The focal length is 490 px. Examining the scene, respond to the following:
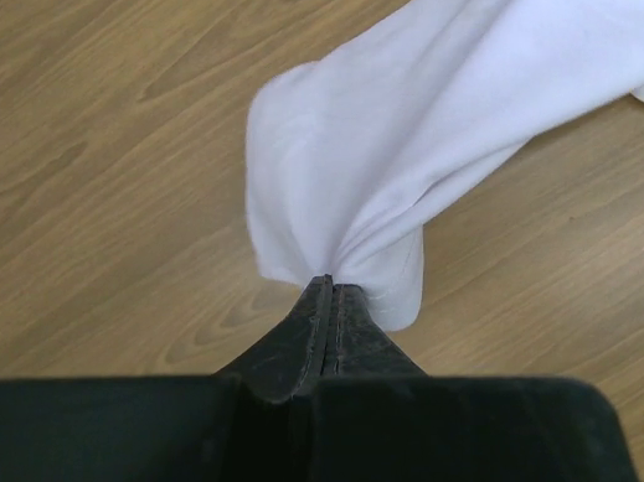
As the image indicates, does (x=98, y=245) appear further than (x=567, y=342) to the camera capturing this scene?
Yes

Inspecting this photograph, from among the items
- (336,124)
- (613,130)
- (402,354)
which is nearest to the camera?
(402,354)

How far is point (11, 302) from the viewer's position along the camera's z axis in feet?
1.224

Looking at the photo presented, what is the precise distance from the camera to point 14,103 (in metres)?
0.360

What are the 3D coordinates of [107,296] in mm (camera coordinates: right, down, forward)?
(-156, 41, 365)

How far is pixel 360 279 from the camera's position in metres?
0.147

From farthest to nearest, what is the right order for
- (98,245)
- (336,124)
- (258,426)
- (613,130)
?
(98,245)
(613,130)
(336,124)
(258,426)

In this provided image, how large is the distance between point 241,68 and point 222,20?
0.036 metres

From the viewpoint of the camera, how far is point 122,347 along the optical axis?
1.203 ft

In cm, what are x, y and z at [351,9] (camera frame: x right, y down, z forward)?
(2.1, -15.9, 32.9)

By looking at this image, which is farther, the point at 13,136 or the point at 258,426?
the point at 13,136

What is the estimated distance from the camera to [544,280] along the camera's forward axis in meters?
0.329

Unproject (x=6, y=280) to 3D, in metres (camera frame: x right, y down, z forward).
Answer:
(-0.232, 0.029, 0.372)

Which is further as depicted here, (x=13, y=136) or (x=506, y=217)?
(x=13, y=136)

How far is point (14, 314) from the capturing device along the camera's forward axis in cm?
37.4

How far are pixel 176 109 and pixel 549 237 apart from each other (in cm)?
27.6

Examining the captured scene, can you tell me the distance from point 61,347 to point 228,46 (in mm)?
252

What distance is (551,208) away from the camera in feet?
1.066

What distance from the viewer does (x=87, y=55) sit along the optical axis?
35.2 cm

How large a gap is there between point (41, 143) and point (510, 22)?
32.5cm

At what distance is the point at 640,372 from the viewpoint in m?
0.327

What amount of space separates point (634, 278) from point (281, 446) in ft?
1.148

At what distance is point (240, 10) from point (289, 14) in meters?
0.035
